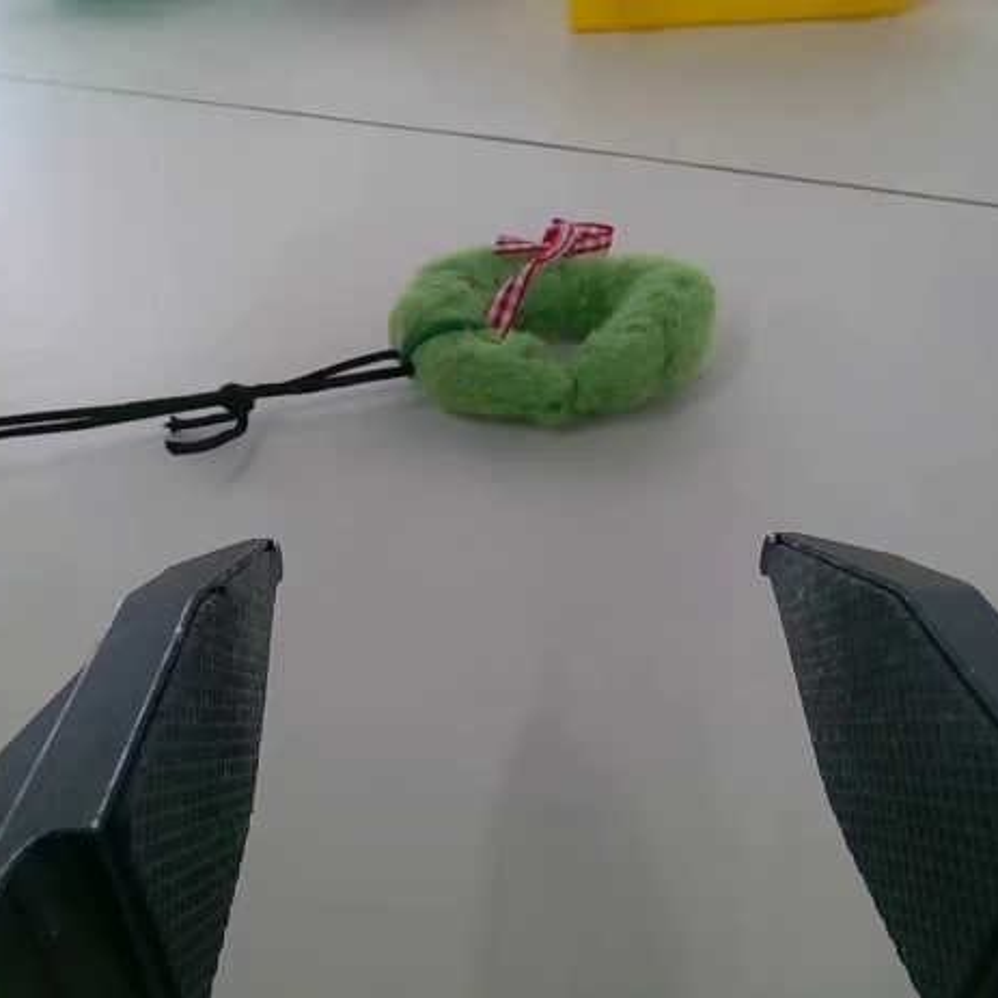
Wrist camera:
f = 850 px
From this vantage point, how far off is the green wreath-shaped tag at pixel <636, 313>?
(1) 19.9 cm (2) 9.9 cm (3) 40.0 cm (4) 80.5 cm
(1)
